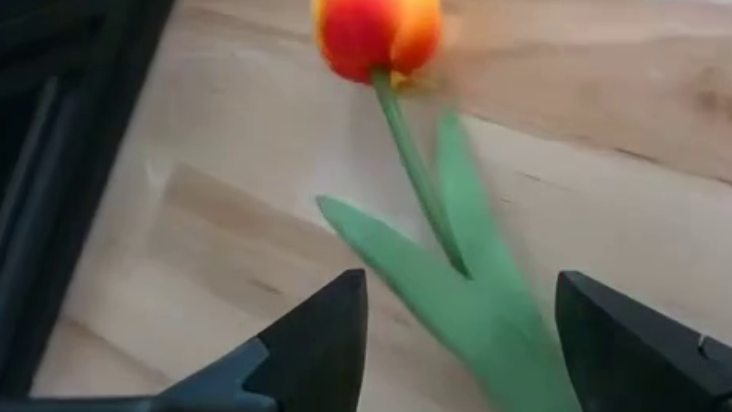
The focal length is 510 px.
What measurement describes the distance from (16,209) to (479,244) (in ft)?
0.58

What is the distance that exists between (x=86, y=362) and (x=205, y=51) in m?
0.12

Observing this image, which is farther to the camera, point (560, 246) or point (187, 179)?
point (187, 179)

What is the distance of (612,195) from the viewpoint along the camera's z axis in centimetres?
11.6

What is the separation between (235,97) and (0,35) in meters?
0.08

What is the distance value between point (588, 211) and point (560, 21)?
49 mm

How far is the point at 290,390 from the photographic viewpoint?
0.201 feet

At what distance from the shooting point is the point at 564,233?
121mm

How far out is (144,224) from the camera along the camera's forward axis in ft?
0.64

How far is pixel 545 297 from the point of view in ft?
0.40

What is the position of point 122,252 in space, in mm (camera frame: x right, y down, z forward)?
(-89, 17, 198)

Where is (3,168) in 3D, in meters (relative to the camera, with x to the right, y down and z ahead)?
(-0.140, -0.015, 0.212)

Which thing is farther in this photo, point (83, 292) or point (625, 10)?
point (83, 292)

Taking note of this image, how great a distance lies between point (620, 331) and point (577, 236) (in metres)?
0.05

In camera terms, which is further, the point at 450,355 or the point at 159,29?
the point at 159,29

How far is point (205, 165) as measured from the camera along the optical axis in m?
0.18

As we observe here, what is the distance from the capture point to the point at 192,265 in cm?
18.0

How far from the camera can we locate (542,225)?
124 millimetres

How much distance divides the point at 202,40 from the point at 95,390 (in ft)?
0.44

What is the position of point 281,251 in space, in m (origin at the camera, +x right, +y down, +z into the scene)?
(-0.026, 0.014, 0.163)

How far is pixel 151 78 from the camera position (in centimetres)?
20.1
